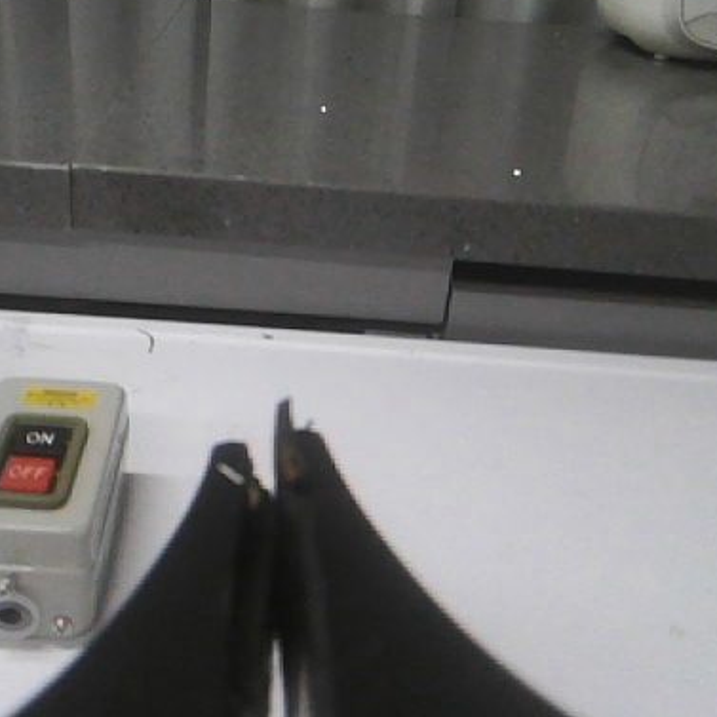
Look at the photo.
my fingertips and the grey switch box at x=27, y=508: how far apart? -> The fingertips are 23.1 centimetres from the grey switch box at x=27, y=508.
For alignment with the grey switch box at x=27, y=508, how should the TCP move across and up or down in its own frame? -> The in-plane displacement from the gripper axis to the grey switch box at x=27, y=508 amounts to 8.2 centimetres left and 12.6 centimetres down.
